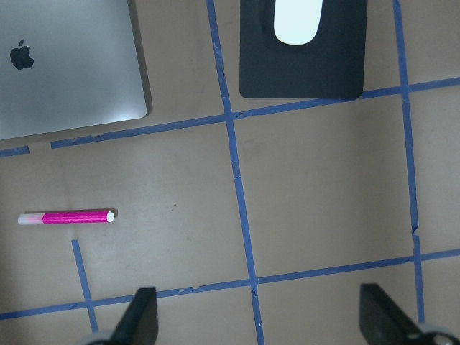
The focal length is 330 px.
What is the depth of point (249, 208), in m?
0.472
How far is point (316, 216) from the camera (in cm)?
47.2
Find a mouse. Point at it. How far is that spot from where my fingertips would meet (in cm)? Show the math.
Where the fingertips would meet: at (256, 295), depth ≈ 16.0 cm
Mouse: at (296, 21), depth ≈ 42.6 cm
Ahead = object depth − fingertip depth = 42.6 − 16.0 = 26.6 cm
Right of the fingertips ≈ 6.9 cm
Down from the fingertips ≈ -25.1 cm
Distance = √(ahead² + right² + down²) = √(26.6² + 6.9² + (-25.1)²) = 37.2 cm
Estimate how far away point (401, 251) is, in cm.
47.8
